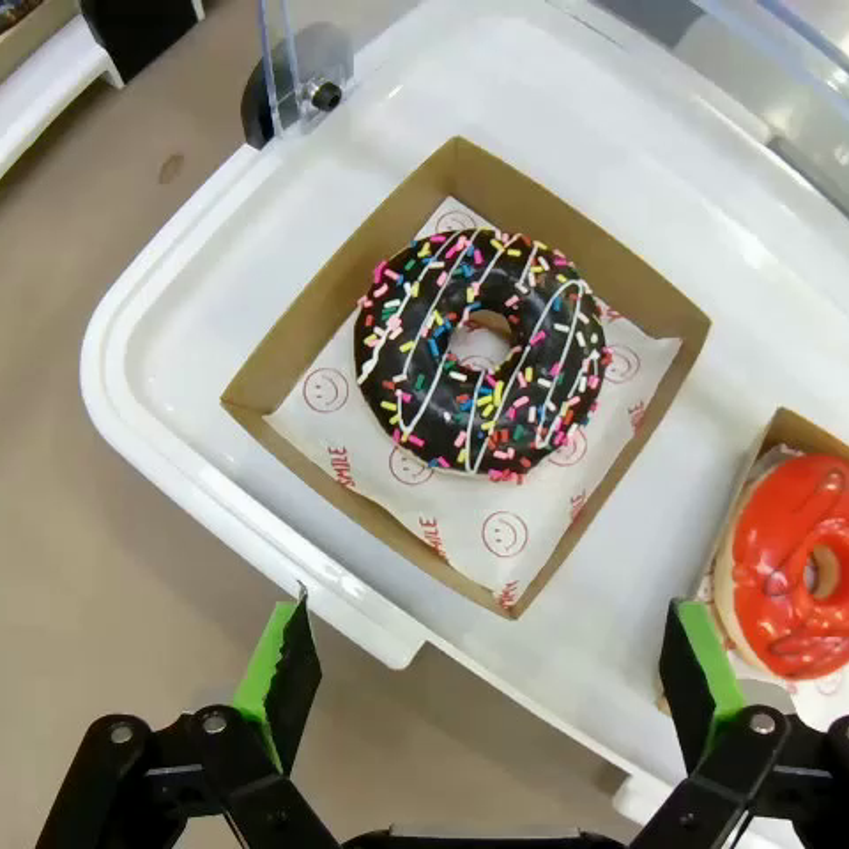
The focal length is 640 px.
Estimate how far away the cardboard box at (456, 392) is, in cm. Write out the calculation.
True size ~ 14.3 cm
Opposite edges: (357, 523), (587, 220)
Size in the image = sqrt((587 - 357)**2 + (523 - 220)**2) = 380 px
Distance = focal length * true size / size in the image = 640 * 14.3 / 380 = 24.1 cm
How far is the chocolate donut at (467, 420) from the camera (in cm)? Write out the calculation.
True size ~ 8.9 cm
Opposite edges: (356, 328), (601, 374)
Size in the image = sqrt((601 - 356)**2 + (374 - 328)**2) = 249 px
Distance = focal length * true size / size in the image = 640 * 8.9 / 249 = 22.9 cm
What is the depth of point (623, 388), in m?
0.24
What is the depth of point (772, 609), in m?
0.22
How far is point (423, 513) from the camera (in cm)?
23.0
